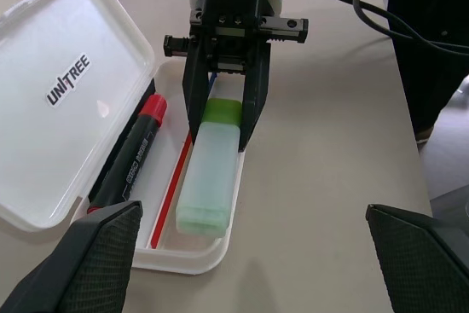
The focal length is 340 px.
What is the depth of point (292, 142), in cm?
24.5
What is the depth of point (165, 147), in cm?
24.3
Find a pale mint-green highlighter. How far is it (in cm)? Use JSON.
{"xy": [205, 203], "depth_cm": 17.9}
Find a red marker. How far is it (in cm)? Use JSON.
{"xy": [118, 183], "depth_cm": 21.3}
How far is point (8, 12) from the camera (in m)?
0.204
